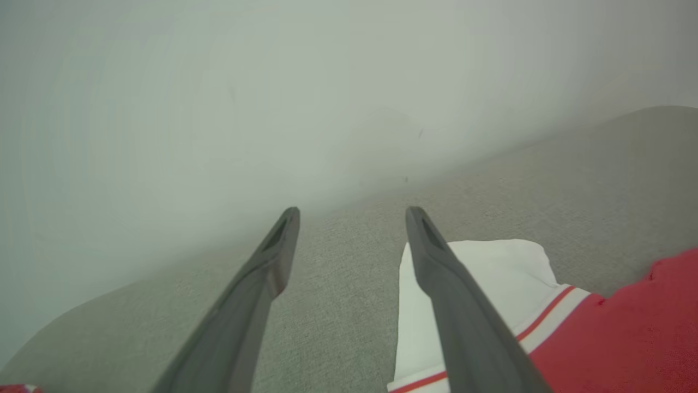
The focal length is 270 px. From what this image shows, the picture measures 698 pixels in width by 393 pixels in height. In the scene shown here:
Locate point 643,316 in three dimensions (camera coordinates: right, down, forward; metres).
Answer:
(0.204, 0.074, 0.172)

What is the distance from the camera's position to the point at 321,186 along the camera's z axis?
1.466 ft

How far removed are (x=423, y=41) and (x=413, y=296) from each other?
348 millimetres

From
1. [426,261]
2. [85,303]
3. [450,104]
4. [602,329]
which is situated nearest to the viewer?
[426,261]

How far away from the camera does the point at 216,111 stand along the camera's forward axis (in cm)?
33.1

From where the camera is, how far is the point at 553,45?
17.59 inches

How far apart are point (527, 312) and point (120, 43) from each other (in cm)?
45.8

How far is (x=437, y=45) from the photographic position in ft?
1.242

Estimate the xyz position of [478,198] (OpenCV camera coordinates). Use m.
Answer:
(0.152, -0.013, 0.311)

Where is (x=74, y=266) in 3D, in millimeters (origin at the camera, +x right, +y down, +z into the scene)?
(-410, 85, 374)

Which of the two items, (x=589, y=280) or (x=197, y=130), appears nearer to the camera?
(x=589, y=280)

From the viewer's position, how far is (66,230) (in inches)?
13.46

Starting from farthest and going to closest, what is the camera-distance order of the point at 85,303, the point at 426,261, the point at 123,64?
the point at 85,303 > the point at 123,64 > the point at 426,261

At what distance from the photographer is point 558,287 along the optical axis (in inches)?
8.30

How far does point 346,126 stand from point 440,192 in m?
0.174

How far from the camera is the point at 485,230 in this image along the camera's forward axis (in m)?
0.268

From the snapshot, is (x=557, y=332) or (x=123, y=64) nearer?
(x=557, y=332)

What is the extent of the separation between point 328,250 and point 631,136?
478mm

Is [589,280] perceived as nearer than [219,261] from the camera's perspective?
Yes

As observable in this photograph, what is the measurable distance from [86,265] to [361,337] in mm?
441

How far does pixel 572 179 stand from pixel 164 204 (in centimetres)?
54.0

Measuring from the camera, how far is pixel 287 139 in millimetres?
382

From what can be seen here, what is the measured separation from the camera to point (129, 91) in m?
0.287
